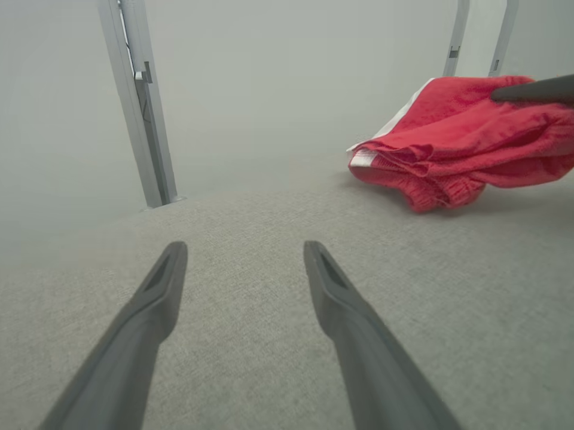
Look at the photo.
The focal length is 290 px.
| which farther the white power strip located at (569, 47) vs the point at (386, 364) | white power strip not found |
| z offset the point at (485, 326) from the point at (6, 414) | 5.4 cm |
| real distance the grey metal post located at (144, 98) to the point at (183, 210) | 34.4 cm |
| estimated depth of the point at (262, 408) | 11.5 cm |
